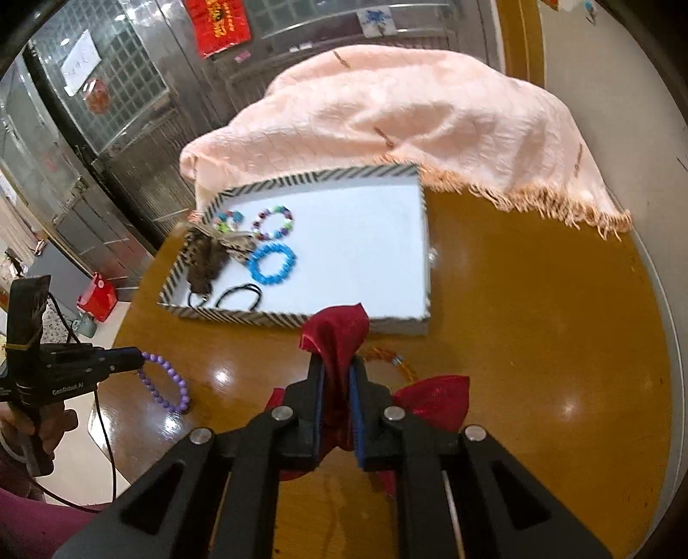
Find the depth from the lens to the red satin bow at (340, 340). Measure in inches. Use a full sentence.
Looking through the camera, the red satin bow at (340, 340) is about 4.5 inches away.

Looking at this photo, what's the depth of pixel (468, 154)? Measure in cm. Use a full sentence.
From where the picture was taken, pixel (468, 154) is about 29.7 centimeters away.

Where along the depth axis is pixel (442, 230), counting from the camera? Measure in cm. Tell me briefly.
Along the camera's viewing axis, pixel (442, 230) is 28.3 centimeters out.

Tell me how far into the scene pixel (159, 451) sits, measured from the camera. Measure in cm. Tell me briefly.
In camera coordinates, pixel (159, 451) has a depth of 22.2 centimeters.

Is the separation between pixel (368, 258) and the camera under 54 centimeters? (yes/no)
Yes

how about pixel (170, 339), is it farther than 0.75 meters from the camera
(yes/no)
No

